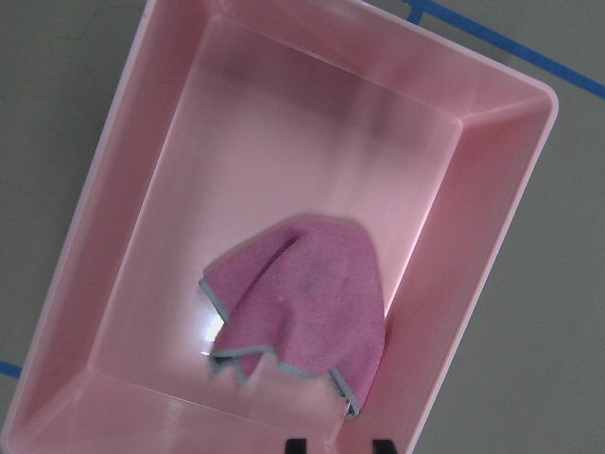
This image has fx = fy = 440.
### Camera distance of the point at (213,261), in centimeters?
35.5

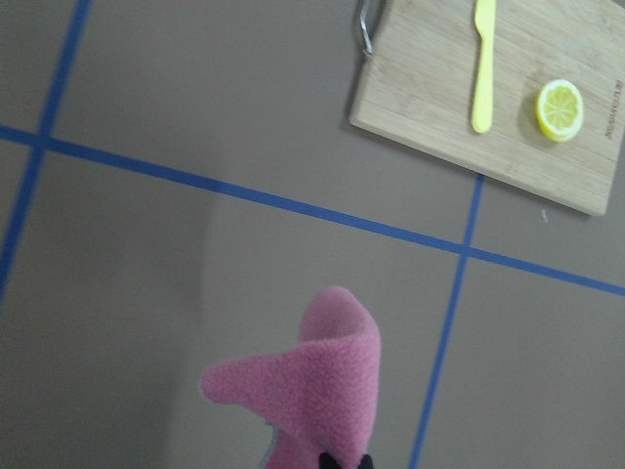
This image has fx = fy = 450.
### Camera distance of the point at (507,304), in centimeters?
49.4

